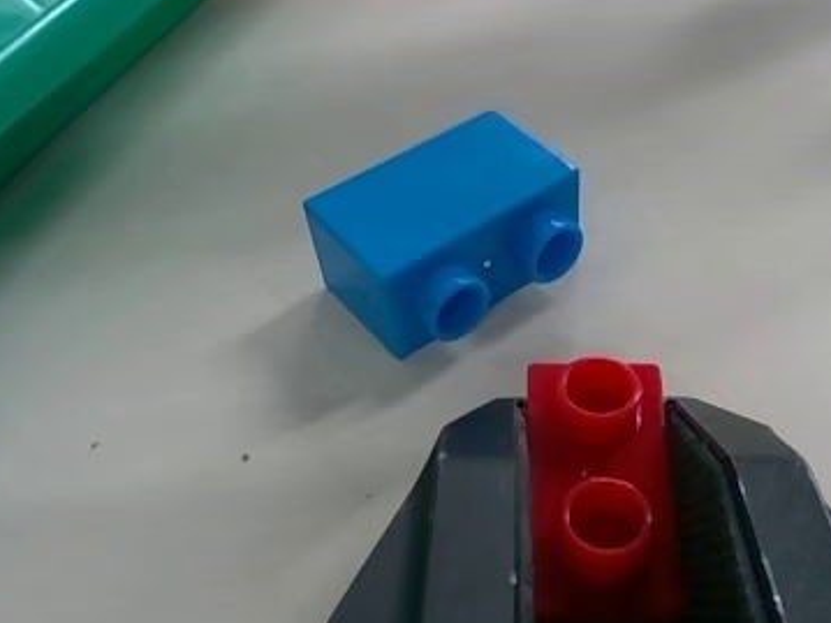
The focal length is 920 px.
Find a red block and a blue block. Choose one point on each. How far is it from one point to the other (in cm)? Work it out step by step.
Red block: pixel (607, 554), depth ≈ 7.9 cm
Blue block: pixel (436, 232), depth ≈ 11.3 cm
Difference in the image plane ≈ 3.8 cm
Depth difference = 11.3 − 7.9 = 3.4 cm
Total distance = √(difference in the image plane² + depth difference²) = √(3.8² + 3.4²) = 5.1 cm
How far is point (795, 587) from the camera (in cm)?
6.6
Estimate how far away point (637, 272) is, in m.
0.131
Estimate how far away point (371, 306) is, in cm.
11.8
